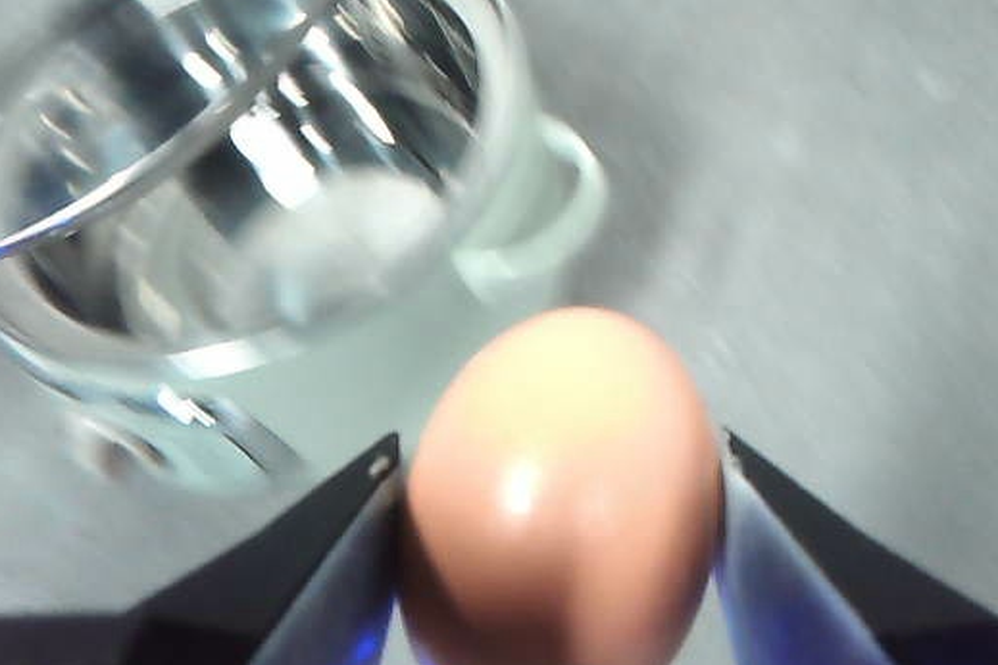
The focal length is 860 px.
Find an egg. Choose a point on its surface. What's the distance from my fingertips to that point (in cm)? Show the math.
Where the fingertips would meet: pixel (556, 454), depth ≈ 13.4 cm
Egg: pixel (562, 529), depth ≈ 9.9 cm
Forward = object depth - fingertip depth = 9.9 - 13.4 = -3.5 cm
Right of the fingertips ≈ 0.1 cm
Down from the fingertips ≈ 0.2 cm
Straight-line distance = √(forward² + right² + down²) = √((-3.5)² + 0.1² + 0.2²) = 3.5 cm
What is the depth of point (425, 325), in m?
0.320
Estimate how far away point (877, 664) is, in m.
0.078
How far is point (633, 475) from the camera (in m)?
0.103
